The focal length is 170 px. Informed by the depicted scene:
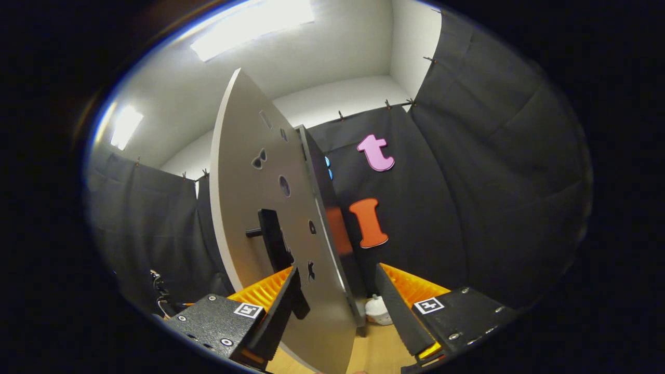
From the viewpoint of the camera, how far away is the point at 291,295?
0.098 meters

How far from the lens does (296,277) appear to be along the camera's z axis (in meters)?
0.119

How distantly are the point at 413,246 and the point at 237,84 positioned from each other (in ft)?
2.457

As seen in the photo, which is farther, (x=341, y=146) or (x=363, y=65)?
(x=363, y=65)

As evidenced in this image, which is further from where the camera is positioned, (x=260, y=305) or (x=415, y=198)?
(x=415, y=198)

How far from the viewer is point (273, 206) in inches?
7.67

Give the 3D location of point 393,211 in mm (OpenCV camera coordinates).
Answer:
(238, 93, 637)

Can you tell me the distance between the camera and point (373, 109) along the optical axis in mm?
798

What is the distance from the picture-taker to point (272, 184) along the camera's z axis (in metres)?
0.211

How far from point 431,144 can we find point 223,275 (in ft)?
4.527

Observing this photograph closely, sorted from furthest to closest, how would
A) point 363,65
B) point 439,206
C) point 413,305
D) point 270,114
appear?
point 363,65, point 439,206, point 270,114, point 413,305

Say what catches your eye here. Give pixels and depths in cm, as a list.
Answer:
- door handle (272, 244): 12.4 cm

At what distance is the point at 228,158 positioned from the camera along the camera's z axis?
0.430 feet

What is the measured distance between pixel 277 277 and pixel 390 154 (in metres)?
0.712

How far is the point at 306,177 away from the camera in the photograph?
1.304 ft

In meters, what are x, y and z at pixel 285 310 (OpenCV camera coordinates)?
(-0.032, 0.088, 0.079)

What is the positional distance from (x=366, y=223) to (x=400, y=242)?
167mm

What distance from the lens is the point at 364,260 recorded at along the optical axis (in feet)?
2.021
